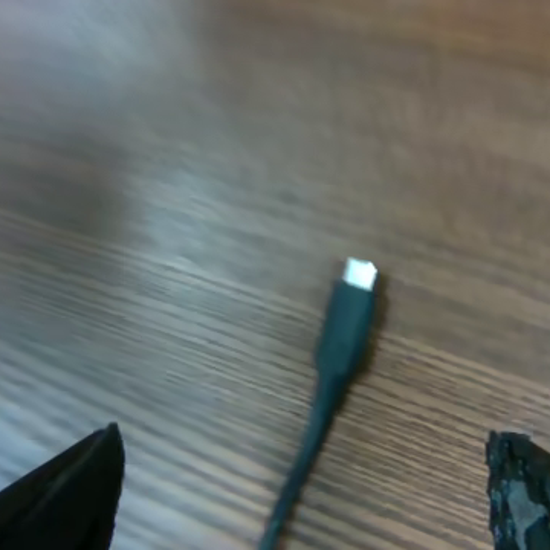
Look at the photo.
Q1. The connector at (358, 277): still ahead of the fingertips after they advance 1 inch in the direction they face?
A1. yes

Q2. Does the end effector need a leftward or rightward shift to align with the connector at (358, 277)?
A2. right

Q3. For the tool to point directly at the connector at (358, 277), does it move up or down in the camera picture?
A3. up

